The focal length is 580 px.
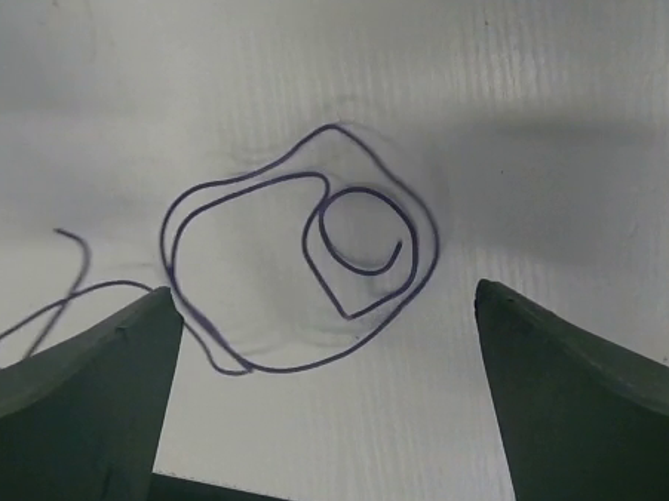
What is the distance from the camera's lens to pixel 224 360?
26.0 centimetres

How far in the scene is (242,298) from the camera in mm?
247

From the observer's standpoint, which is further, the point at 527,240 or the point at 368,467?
the point at 368,467

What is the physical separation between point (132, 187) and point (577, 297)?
0.186m

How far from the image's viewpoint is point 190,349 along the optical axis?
26.7cm

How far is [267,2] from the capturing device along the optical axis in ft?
0.672

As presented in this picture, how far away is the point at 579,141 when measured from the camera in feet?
0.578

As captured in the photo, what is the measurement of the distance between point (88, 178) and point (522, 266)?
0.637 ft

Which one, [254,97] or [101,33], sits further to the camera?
[101,33]

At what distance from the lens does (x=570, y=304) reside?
0.627 ft

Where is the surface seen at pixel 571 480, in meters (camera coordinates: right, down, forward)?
(0.038, 0.037, 0.094)

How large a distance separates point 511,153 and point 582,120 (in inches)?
0.91

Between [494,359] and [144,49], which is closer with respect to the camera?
[494,359]

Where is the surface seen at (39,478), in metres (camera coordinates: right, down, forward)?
(-0.040, 0.031, 0.079)

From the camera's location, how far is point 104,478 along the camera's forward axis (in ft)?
0.330

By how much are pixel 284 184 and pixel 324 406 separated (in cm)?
9.5

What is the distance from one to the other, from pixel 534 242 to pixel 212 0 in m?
0.147

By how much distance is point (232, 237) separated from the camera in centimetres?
24.0

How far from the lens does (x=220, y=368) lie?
0.263 metres

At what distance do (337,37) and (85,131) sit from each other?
0.130m

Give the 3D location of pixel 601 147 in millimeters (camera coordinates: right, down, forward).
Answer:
(81, -31, 174)

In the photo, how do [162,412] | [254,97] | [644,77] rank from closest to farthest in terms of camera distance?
1. [162,412]
2. [644,77]
3. [254,97]

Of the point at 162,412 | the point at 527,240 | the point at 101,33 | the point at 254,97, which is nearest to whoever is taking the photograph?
the point at 162,412
